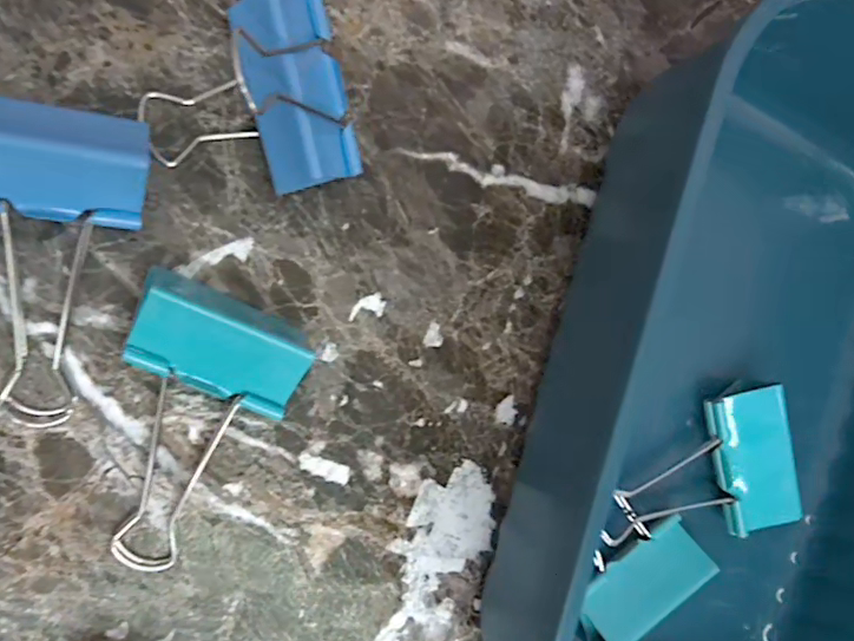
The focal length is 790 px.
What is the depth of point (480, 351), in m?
0.271
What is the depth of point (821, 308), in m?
0.314
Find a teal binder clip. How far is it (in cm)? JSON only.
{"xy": [208, 344], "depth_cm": 22.9}
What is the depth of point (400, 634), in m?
0.273
